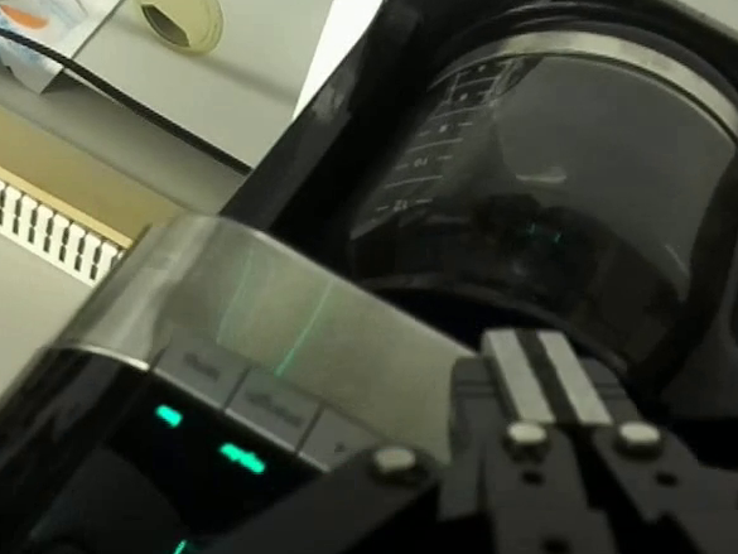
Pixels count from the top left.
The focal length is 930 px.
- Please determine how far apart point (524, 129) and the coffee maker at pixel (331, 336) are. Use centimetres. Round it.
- ~13 cm
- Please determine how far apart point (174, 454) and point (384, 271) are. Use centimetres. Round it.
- ~12 cm
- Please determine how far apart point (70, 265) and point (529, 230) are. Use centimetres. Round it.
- ~47 cm
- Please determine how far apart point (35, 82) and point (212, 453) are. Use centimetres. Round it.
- ~65 cm
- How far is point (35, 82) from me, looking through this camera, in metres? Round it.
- It's 0.75 m away.
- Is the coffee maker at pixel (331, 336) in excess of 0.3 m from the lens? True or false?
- False
